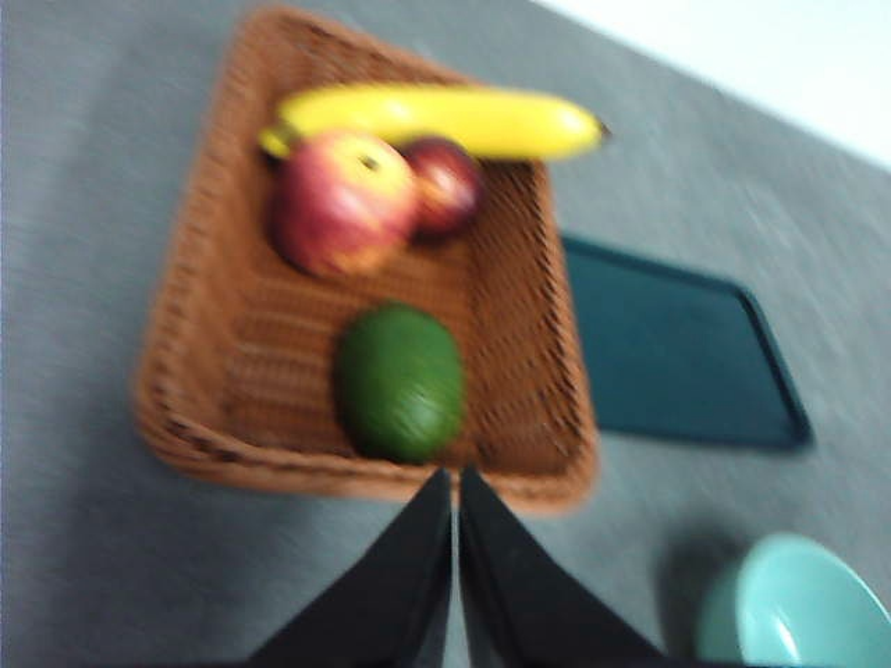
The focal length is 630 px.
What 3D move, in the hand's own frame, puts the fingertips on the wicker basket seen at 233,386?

10.3 centimetres left; 5.2 centimetres down; 15.8 centimetres forward

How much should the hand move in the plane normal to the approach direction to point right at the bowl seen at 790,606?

18.6 centimetres right; 19.6 centimetres down

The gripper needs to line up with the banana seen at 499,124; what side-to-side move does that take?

2.4 centimetres right

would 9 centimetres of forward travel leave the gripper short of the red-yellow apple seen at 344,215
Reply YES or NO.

YES

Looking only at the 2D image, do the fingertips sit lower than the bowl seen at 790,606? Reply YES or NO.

NO

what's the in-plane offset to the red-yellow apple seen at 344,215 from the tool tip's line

5.3 centimetres left; 2.1 centimetres up

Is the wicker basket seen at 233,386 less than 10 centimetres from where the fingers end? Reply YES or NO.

NO

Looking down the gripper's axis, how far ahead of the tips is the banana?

about 29.0 centimetres

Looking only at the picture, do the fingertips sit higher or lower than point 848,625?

higher

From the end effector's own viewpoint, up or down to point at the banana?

up

